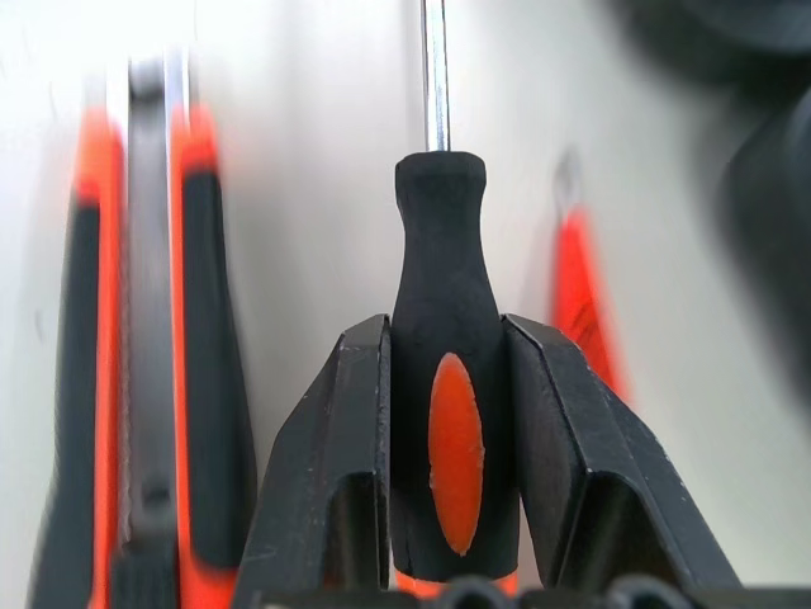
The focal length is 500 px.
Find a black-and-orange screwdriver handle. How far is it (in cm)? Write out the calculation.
Position in the image: (212, 419)
Edge pixels: (174, 358), (239, 356)
Apparent span = √((239 − 174)² + (358 − 356)²) = 65 px
Real span ≈ 1.3 cm
Distance = focal length × real span / apparent span = 500 × 1.3 / 65 = 10.0 cm
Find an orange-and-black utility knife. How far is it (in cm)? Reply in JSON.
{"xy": [145, 525], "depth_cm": 10.0}
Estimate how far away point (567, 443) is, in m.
0.061
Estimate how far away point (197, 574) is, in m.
0.095
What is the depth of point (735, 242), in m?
0.130
